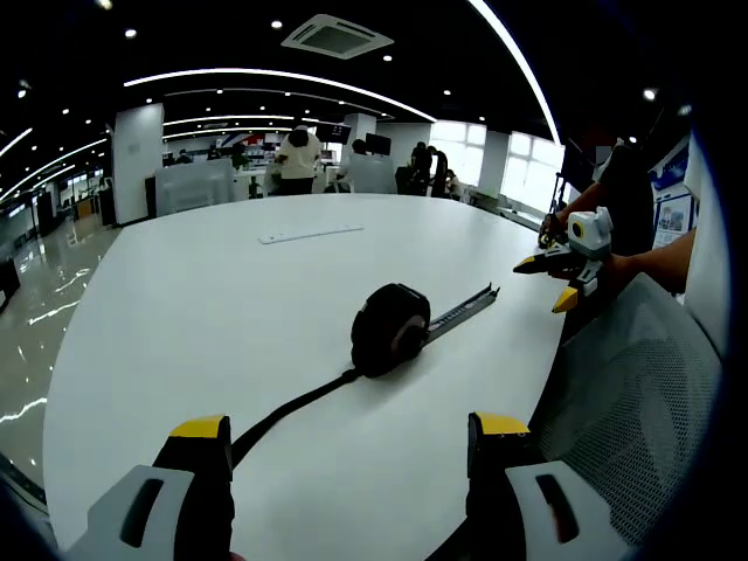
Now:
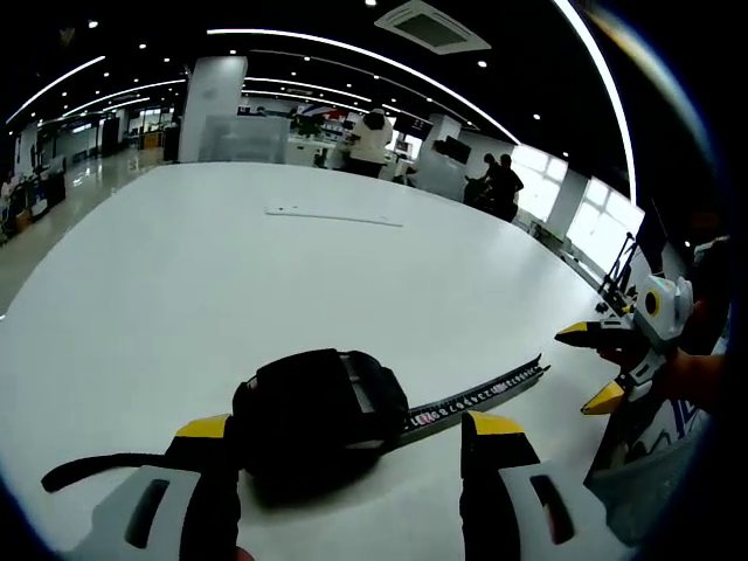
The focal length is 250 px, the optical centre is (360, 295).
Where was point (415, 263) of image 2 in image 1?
[386, 251]
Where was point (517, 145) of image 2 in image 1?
[434, 123]
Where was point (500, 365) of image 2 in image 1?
[467, 295]
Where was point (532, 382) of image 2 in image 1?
[491, 300]
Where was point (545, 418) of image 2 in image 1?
[509, 317]
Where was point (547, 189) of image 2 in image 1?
[472, 156]
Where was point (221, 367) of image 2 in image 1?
[310, 335]
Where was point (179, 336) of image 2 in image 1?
[268, 330]
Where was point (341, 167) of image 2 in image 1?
[275, 190]
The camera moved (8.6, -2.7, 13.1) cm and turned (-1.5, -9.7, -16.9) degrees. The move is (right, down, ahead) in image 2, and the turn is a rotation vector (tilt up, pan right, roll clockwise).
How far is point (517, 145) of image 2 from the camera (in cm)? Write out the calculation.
Match in image 1: (434, 123)
Lens distortion: too large to triangulate
Estimated depth ~ 461.2 cm
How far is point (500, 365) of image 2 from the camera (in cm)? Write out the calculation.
Match in image 1: (467, 295)
Lens distortion: too large to triangulate
Estimated depth ~ 25.1 cm
